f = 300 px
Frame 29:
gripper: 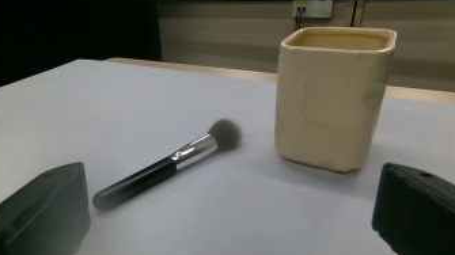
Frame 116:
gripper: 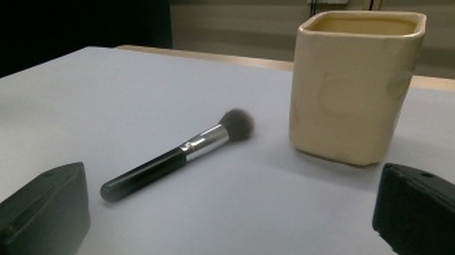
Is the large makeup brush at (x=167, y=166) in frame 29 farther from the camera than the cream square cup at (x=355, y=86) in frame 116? yes
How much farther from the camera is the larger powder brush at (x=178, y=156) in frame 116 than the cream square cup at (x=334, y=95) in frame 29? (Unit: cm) 4.2 centimeters
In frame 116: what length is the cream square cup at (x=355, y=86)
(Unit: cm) 13.2 centimeters
